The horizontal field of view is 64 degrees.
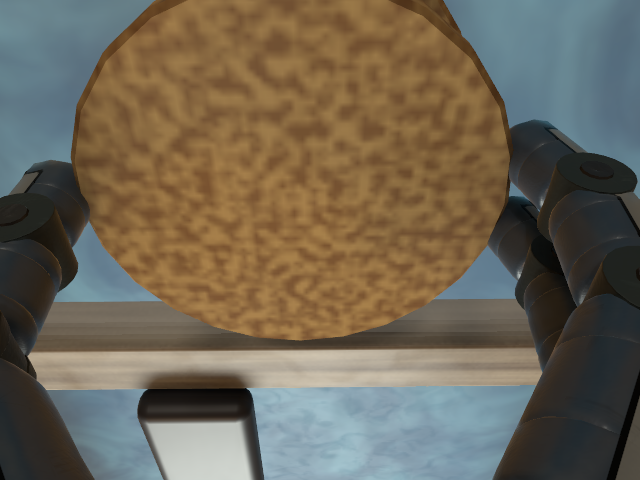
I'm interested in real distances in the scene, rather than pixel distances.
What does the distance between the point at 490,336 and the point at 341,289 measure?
0.116 m

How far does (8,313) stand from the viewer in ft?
0.267

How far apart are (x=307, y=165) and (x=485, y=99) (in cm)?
3.7

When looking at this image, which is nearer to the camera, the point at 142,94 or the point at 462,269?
the point at 142,94

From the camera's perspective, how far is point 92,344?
0.704 feet

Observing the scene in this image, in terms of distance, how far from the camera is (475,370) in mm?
226

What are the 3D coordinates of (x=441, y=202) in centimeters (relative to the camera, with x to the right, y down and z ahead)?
(2.6, -0.8, 11.2)

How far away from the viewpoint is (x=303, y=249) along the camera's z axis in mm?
121

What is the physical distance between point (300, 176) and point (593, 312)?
6.1 cm

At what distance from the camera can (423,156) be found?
0.105 m

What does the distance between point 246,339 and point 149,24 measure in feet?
0.498

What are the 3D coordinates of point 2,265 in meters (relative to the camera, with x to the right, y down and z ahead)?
(-0.053, 0.004, 0.086)

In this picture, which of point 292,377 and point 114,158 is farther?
point 292,377

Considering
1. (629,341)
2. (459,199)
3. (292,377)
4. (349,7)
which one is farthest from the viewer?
(292,377)

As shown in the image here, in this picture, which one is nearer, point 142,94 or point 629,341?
point 629,341

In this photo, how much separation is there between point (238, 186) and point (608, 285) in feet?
0.232

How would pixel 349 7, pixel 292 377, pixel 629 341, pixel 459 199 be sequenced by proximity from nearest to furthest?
pixel 629 341
pixel 349 7
pixel 459 199
pixel 292 377

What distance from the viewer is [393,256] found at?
0.402 ft

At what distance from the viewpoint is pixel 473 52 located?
92mm

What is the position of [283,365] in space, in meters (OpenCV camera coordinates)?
(-0.016, 0.054, 0.222)

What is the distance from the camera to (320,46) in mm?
90

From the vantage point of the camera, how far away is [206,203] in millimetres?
112
